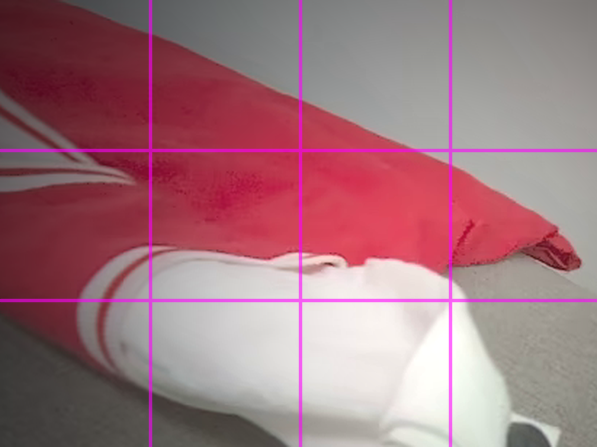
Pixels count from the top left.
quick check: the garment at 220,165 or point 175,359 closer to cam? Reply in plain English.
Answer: The nearer to the camera, of the garment at 220,165 and point 175,359, is point 175,359.
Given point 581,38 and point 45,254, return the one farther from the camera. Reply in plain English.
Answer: Between point 45,254 and point 581,38, the one that lies farther from the camera is point 581,38.
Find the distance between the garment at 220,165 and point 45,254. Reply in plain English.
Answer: From the garment at 220,165 to point 45,254 it is 9.3 cm.
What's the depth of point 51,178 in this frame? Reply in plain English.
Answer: The distance between the lens and point 51,178 is 24.0 cm.
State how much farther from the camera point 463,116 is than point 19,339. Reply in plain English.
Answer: The depth of point 463,116 exceeds that of point 19,339 by 28.0 cm.
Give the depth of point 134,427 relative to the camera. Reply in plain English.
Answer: Seen from the camera, point 134,427 lies at a depth of 21.2 cm.
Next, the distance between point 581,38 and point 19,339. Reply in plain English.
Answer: Taking depth into account, point 581,38 and point 19,339 are 36.2 cm apart.
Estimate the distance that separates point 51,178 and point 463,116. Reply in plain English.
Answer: The distance of point 51,178 from point 463,116 is about 34.1 cm.
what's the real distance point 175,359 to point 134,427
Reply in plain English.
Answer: In the real scene, point 175,359 and point 134,427 are separated by 7.5 cm, point to point.
